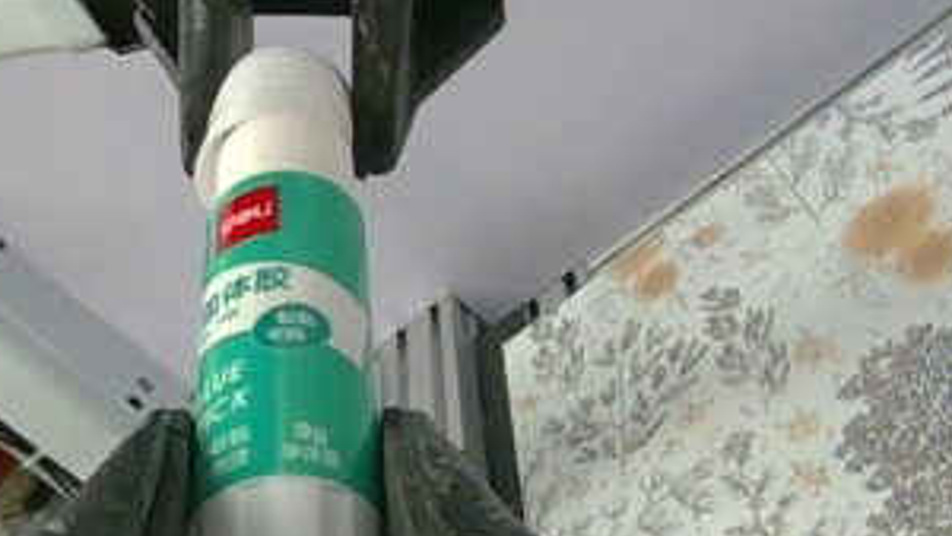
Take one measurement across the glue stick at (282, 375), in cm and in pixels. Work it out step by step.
True span: about 1.8 cm
Opposite edges: (201, 375), (372, 375)
Span in pixels = 372 - 201 = 171 px
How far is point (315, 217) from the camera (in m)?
0.158
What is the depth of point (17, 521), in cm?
125.9
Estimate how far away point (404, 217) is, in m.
0.911
